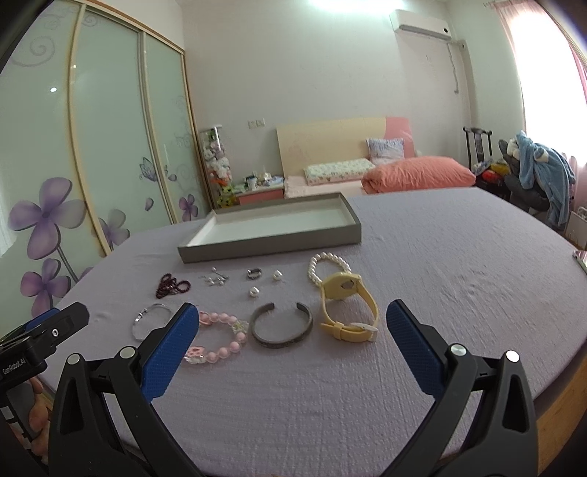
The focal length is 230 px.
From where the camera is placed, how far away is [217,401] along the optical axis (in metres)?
0.151

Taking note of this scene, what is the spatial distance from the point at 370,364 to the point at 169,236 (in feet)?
1.836

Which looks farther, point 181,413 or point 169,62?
point 169,62

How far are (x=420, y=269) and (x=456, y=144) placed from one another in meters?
3.003

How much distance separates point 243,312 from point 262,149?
2.276 meters

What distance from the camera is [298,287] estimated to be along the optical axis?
0.940ft

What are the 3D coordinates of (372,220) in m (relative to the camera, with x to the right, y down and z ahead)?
(0.159, -0.036, 0.436)

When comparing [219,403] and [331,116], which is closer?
[219,403]

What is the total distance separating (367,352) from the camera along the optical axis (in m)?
0.180

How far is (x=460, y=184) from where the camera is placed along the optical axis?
3.590 feet

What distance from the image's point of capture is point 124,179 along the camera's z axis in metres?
1.104

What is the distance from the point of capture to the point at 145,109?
125.8 cm

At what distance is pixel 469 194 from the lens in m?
0.494

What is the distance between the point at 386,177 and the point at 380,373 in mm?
1225

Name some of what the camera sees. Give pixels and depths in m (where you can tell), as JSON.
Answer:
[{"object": "coral quilt", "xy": [418, 176], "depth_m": 1.142}, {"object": "cream headboard", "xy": [330, 143], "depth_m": 2.178}, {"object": "air conditioner", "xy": [420, 22]}, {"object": "patterned pillow", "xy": [338, 169], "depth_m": 1.966}, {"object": "pink nightstand", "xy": [258, 194], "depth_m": 2.122}, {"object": "chair", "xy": [527, 197]}]

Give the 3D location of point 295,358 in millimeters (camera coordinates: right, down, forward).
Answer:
(2, 111, 189)

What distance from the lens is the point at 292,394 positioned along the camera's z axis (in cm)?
15.4

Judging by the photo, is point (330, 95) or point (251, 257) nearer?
point (251, 257)
